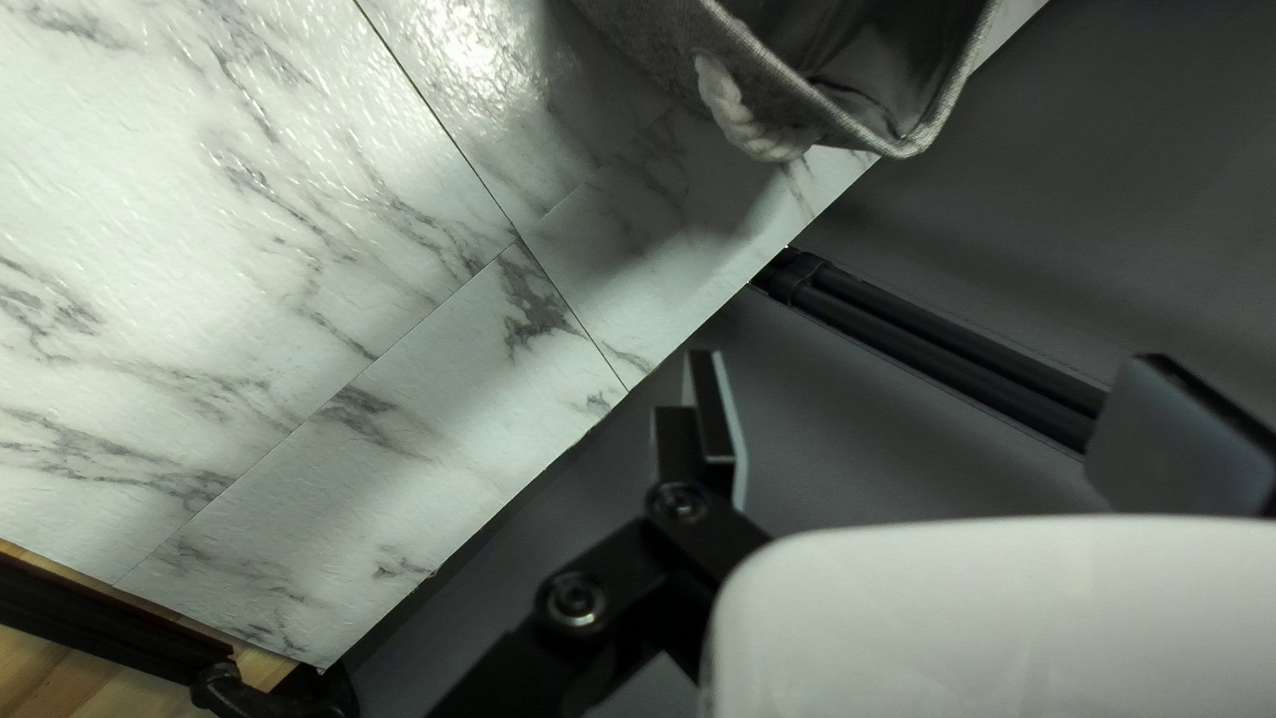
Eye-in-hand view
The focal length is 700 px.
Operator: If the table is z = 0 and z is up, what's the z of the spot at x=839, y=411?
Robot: It's 12 centimetres up.
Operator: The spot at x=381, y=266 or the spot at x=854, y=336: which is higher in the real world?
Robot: It's the spot at x=854, y=336.
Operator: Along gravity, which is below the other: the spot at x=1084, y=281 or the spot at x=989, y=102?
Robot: It's the spot at x=989, y=102.
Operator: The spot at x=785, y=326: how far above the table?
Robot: It's 4 centimetres up.
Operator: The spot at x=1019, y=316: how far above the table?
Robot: Its height is 16 centimetres.
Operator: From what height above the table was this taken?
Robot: It's 35 centimetres up.
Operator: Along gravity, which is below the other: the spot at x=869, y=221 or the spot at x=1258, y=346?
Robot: It's the spot at x=869, y=221.
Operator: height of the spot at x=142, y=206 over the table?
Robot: Its height is 0 centimetres.
